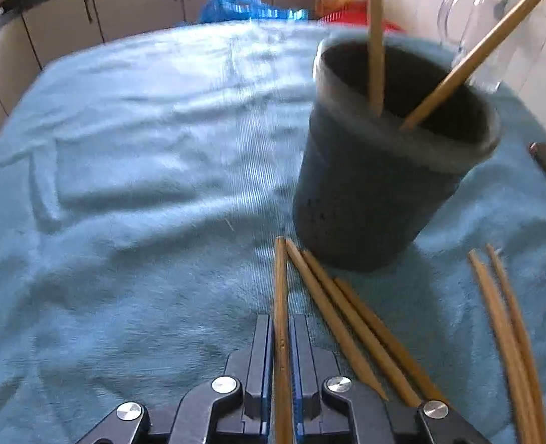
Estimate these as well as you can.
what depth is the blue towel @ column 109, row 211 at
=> The depth is 18.6 cm.
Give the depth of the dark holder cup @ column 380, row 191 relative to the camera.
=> It's 11.3 cm away.
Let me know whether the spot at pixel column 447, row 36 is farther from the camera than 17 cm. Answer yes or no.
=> yes
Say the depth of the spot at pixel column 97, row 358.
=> Roughly 13.2 cm from the viewpoint.
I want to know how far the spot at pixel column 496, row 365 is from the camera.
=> 13.5 cm from the camera.
